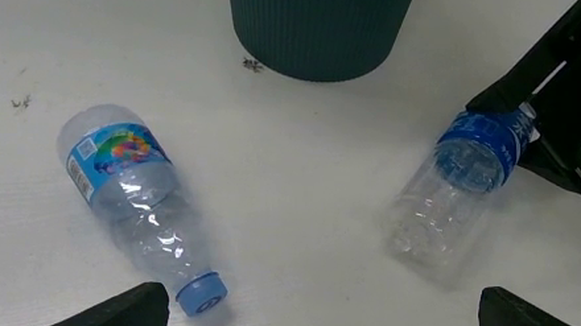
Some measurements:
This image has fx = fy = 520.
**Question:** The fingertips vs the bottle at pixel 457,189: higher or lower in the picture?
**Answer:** The fingertips are lower in the picture.

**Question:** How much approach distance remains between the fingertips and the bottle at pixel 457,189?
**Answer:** The bottle at pixel 457,189: 0.228 m.

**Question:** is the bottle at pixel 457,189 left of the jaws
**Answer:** No

